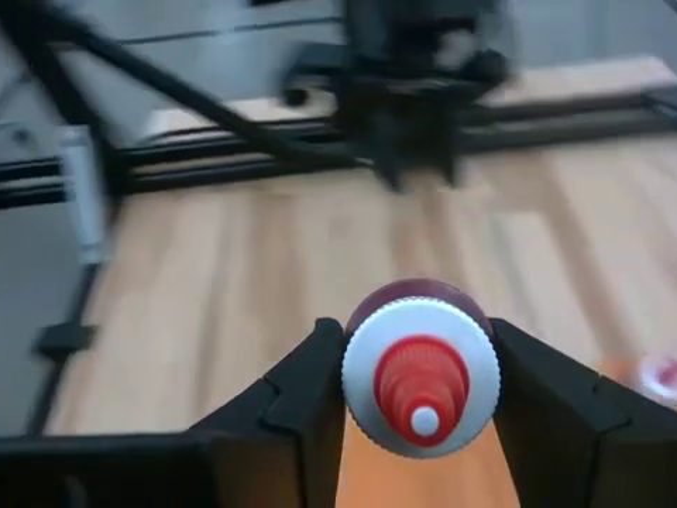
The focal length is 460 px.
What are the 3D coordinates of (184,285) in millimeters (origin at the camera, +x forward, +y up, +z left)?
(503, -34, 165)

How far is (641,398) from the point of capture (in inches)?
2.51

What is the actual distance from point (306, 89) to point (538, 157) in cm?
36.8

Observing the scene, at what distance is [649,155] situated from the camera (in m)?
0.54

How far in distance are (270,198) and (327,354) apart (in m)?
0.50

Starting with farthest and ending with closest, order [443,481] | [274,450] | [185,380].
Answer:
[185,380]
[443,481]
[274,450]

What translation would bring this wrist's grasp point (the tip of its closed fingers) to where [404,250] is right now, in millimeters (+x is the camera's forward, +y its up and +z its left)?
(387, 23, -53)

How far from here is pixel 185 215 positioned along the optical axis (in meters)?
0.57

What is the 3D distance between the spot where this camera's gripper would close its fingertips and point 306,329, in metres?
0.35

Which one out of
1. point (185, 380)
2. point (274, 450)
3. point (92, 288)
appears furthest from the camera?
point (92, 288)

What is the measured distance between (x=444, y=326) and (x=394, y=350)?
0.01 m

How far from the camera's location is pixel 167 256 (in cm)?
53.3

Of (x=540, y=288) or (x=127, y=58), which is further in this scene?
(x=127, y=58)

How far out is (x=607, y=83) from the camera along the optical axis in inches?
24.52

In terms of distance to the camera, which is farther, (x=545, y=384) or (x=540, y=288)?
(x=540, y=288)

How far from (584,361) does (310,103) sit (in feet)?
1.05

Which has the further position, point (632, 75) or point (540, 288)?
point (632, 75)

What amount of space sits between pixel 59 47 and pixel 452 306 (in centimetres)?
52.8

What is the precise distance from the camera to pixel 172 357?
0.45 m

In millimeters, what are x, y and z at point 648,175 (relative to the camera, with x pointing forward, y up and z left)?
(520, 94, -370)

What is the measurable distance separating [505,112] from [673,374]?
42.9 cm

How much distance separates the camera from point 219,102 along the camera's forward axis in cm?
53.9

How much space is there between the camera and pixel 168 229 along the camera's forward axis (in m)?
0.56

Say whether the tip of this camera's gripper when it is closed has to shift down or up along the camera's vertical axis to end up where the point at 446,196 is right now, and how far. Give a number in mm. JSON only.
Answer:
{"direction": "up", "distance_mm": 87}

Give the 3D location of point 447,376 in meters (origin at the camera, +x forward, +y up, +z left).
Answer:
(0.073, -0.020, -0.018)

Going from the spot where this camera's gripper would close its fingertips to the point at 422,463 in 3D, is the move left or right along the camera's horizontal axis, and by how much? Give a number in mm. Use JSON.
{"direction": "right", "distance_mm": 51}

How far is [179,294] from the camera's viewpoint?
0.50 meters
